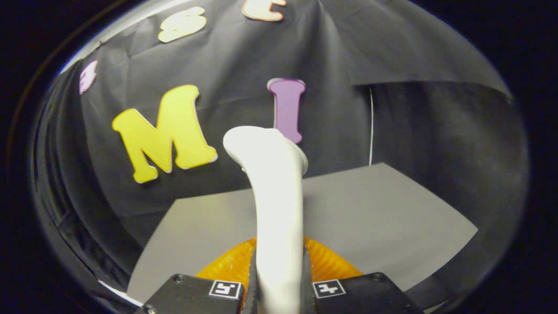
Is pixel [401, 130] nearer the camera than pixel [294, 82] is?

yes

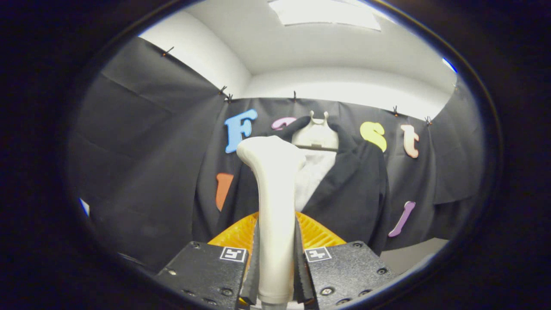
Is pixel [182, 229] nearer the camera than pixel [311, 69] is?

yes

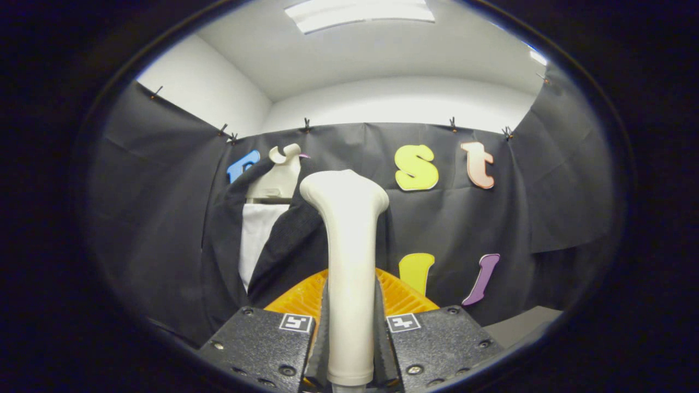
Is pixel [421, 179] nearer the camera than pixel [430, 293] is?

no

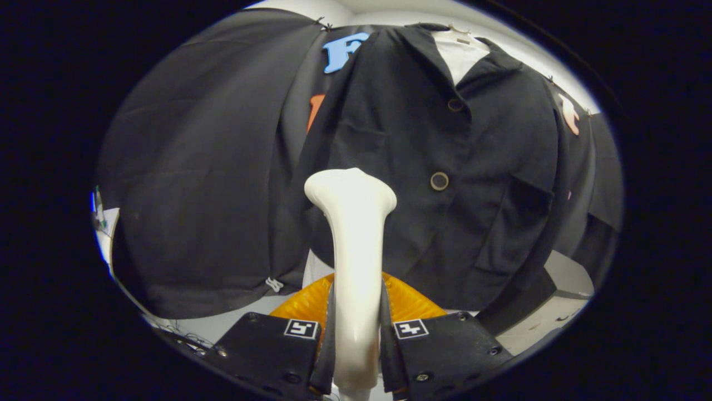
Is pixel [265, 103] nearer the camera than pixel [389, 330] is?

no

